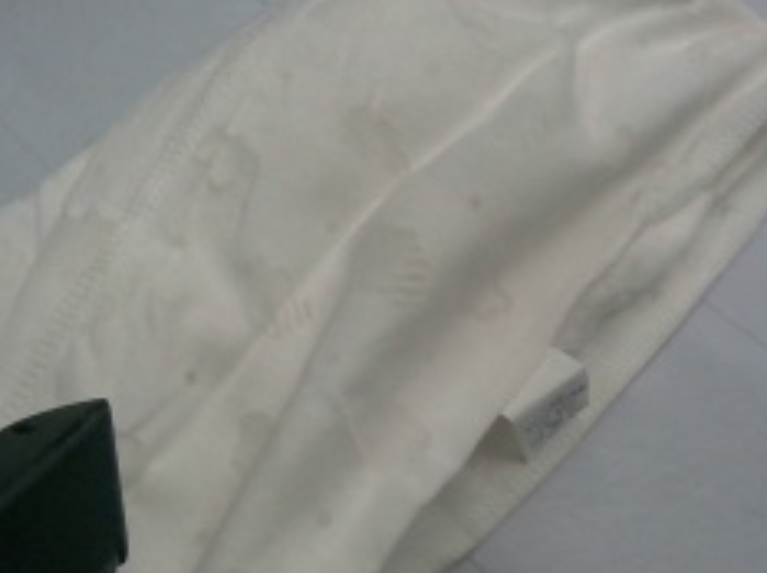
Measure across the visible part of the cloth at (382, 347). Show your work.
Real span: about 12.2 cm
Edges: (143, 102), (523, 491)
Span in the image = sqrt((523 - 143)^2 + (491 - 102)^2) = 544 px
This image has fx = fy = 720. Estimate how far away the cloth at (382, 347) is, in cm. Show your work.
Depth = focal length * real span / span in the image = 720 * 12.2 / 544 = 16.1 cm
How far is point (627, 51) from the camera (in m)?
0.185
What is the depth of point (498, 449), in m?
0.163
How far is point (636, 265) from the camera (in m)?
0.185
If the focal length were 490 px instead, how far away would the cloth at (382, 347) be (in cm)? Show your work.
Depth = focal length * real span / span in the image = 490 * 12.2 / 544 = 11.0 cm
